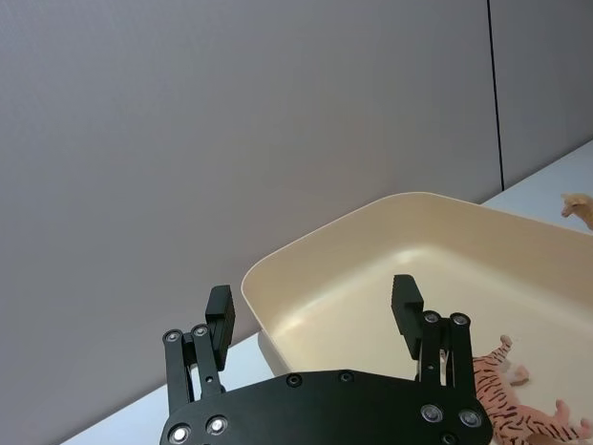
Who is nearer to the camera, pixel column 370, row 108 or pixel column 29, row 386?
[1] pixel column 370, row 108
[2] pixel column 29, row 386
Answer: 2
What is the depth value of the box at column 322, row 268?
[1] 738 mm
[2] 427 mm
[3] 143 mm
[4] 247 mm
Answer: 2
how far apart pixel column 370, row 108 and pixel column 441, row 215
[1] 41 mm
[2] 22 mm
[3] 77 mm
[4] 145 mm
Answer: 4
